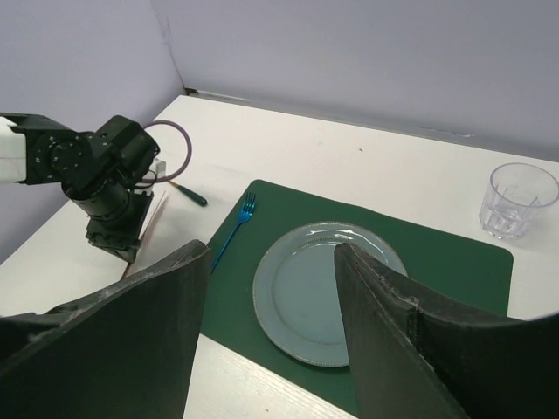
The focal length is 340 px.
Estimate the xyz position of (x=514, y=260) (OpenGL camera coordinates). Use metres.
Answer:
(0.342, -0.078, -0.490)

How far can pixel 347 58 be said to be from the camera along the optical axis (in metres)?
0.672

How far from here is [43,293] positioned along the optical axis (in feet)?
1.893

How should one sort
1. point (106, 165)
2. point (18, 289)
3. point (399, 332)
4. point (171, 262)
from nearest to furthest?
point (399, 332) → point (171, 262) → point (106, 165) → point (18, 289)

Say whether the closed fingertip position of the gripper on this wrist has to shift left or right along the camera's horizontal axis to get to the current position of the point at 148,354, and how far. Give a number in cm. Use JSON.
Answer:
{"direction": "left", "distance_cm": 2.8}

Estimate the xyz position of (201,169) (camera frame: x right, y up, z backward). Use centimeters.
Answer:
(-16.0, 7.8, -72.1)

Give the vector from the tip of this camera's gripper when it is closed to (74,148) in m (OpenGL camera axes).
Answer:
(-0.218, 0.082, -0.220)

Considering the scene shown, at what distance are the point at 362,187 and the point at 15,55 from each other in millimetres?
654

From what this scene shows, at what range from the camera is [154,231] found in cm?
63.0

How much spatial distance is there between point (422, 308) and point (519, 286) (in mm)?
500

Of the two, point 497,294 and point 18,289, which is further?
point 18,289

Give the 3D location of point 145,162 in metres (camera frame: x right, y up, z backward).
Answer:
(-0.173, 0.058, -0.448)

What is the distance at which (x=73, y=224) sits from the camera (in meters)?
0.674

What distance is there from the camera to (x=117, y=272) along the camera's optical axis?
58.3 cm

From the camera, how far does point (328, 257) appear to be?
531 mm

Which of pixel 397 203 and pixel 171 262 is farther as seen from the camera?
pixel 397 203

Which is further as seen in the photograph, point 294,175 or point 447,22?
point 294,175

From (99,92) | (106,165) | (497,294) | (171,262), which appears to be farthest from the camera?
(99,92)

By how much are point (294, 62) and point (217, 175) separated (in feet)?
0.973

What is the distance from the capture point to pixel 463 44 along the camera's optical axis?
1.814ft

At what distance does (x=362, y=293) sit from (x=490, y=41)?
600mm

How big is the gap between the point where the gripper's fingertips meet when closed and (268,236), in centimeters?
43.6

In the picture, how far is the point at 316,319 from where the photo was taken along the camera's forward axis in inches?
18.62

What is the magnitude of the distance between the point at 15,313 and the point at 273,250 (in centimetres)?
44.1

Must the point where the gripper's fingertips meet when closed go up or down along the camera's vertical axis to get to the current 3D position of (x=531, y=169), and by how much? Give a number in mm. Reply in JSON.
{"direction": "up", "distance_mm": 71}

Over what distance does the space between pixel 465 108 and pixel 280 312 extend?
19.85 inches

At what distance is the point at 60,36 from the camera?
64.6 cm
